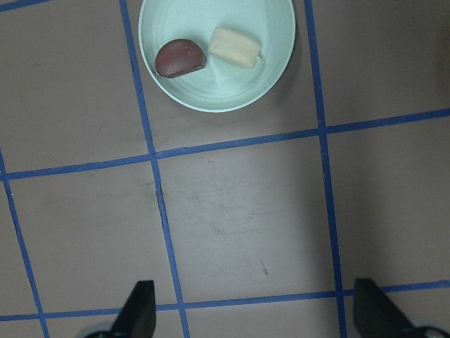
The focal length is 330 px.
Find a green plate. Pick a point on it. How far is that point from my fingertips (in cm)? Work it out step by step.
Where the fingertips would meet: at (252, 287), depth ≈ 16.0 cm
Green plate: at (221, 87), depth ≈ 44.0 cm
Ahead = object depth - fingertip depth = 44.0 - 16.0 = 28.0 cm
Right of the fingertips ≈ -2.1 cm
Down from the fingertips ≈ -16.8 cm
Straight-line distance = √(ahead² + right² + down²) = √(28.0² + (-2.1)² + (-16.8)²) = 32.7 cm
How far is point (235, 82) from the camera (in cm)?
43.7
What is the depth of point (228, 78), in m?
0.437
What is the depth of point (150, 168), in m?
0.475
